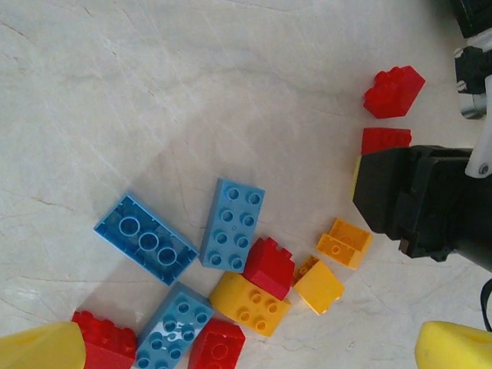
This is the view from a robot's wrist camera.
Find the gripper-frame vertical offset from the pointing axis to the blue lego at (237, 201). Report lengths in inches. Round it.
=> 1 in down
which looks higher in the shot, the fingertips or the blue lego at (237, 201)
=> the blue lego at (237, 201)
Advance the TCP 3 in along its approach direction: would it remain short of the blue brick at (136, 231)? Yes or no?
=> yes
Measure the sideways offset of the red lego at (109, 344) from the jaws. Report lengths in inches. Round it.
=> 4 in to the left
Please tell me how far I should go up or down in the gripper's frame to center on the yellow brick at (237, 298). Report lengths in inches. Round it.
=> 4 in down
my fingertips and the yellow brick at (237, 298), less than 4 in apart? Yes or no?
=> no
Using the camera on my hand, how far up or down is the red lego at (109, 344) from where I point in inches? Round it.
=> 4 in down
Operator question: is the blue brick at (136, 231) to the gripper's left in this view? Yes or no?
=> yes
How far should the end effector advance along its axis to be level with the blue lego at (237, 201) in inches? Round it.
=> about 6 in
